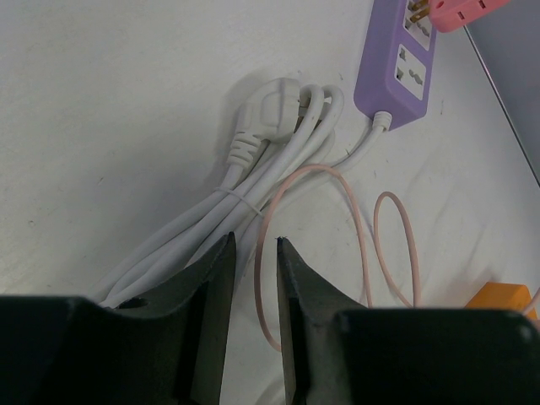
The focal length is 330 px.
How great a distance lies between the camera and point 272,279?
0.195 meters

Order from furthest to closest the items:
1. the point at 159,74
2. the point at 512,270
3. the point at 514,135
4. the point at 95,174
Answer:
1. the point at 514,135
2. the point at 512,270
3. the point at 159,74
4. the point at 95,174

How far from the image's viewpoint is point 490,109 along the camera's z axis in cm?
38.0

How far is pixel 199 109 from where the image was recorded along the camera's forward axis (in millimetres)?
183

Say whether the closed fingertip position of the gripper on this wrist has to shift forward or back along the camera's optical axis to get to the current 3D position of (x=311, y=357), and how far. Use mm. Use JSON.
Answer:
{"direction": "back", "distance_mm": 97}

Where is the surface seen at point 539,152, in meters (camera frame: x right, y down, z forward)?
(0.396, -0.077, 0.478)

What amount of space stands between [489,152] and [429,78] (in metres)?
0.168

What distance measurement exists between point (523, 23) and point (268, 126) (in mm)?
429

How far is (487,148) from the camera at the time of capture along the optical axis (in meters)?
0.362

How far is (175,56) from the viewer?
179 millimetres

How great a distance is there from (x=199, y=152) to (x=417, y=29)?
0.206 m

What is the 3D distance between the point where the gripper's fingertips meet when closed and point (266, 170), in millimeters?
42

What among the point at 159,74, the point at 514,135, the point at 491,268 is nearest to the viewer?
the point at 159,74

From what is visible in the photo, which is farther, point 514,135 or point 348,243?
point 514,135

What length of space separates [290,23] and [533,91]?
40.3cm

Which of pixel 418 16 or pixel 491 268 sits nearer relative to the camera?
pixel 418 16

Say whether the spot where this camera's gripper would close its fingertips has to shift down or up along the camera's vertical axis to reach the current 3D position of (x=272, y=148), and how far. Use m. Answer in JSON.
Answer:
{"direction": "up", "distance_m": 0.048}

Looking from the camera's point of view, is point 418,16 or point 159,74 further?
point 418,16

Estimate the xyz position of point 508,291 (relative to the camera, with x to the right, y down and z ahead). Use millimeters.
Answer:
(222, 81, 303)

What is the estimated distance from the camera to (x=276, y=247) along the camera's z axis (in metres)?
0.199

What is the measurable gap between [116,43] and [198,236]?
0.105 meters

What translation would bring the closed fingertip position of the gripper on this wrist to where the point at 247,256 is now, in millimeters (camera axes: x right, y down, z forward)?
(-5, 10, 28)

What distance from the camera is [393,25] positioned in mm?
244

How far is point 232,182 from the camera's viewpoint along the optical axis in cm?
17.2

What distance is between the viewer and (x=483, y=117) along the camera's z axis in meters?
0.368

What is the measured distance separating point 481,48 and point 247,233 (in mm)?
465

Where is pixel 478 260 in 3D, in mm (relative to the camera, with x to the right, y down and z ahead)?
(208, 55, 323)
